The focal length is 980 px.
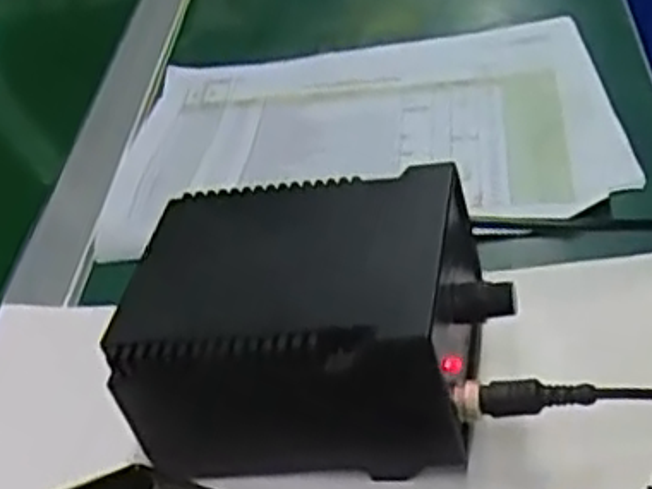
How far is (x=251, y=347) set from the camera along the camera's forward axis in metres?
0.40

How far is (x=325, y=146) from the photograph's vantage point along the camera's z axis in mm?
619

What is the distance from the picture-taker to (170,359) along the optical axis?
15.95 inches

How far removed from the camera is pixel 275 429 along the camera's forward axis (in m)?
0.42

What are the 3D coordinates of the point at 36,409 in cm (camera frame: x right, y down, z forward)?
(-14.4, 8.3, 52.3)

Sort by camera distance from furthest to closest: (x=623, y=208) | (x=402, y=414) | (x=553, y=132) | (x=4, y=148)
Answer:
(x=4, y=148)
(x=553, y=132)
(x=623, y=208)
(x=402, y=414)

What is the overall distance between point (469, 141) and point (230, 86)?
0.601ft

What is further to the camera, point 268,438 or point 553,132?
point 553,132

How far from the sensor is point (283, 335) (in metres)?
0.39

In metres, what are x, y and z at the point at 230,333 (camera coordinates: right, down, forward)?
(-0.037, 0.036, 0.401)

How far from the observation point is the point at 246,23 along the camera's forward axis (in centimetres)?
74.7

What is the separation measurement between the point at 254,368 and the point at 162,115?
0.35m

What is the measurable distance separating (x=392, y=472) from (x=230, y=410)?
0.245ft

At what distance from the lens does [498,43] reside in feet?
2.21

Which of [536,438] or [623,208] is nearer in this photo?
[536,438]

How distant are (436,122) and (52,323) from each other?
0.26 m

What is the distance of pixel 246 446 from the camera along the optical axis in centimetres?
42.7

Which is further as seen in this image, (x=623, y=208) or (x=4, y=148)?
(x=4, y=148)

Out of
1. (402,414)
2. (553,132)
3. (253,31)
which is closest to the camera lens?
(402,414)

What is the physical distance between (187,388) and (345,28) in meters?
0.49

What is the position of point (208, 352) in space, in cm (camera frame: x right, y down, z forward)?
(-4.5, 4.3, 39.9)

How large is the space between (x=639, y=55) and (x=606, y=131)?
9.8cm

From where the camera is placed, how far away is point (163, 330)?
1.341ft
